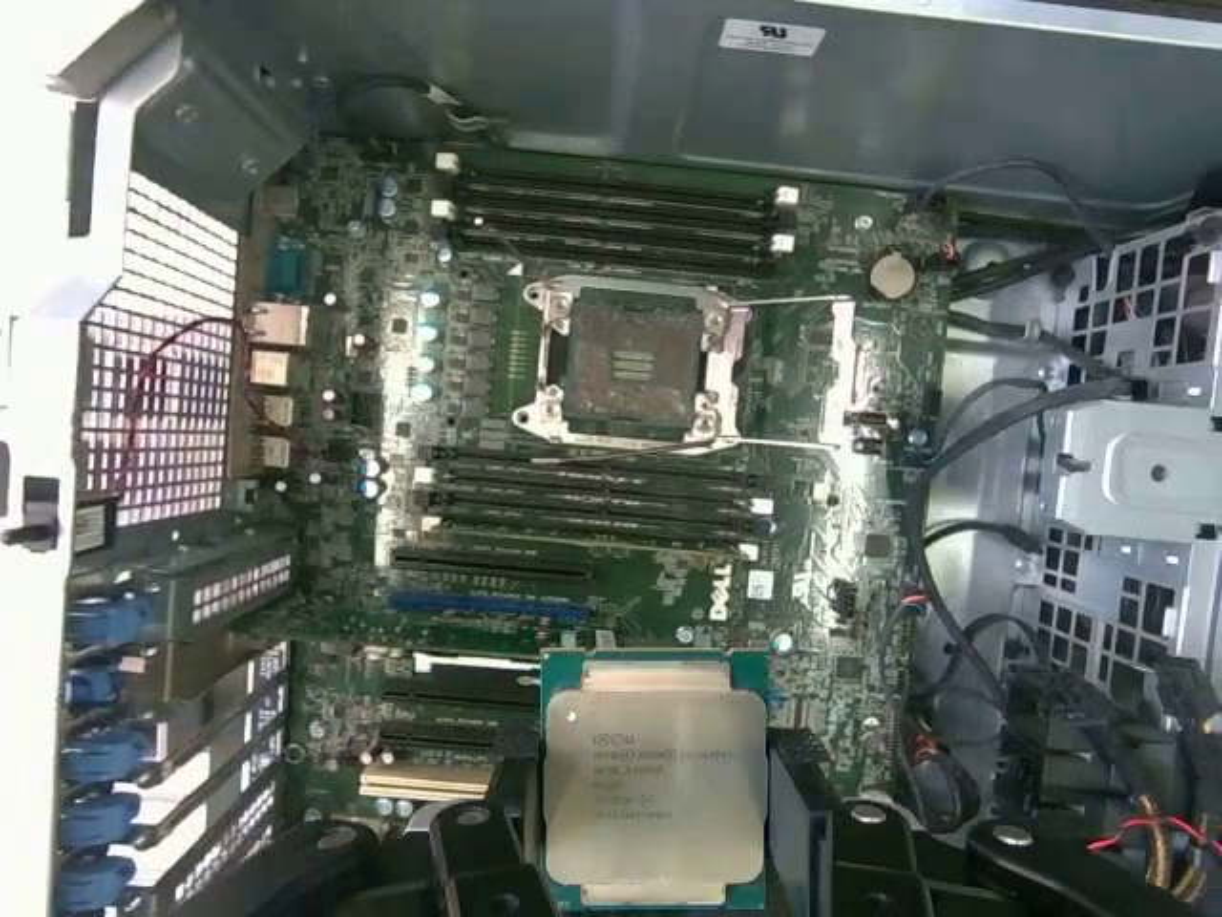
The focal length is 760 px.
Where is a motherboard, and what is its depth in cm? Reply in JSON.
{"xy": [579, 402], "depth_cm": 34.5}
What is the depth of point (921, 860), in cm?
10.2
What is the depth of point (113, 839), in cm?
22.9
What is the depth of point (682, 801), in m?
0.14
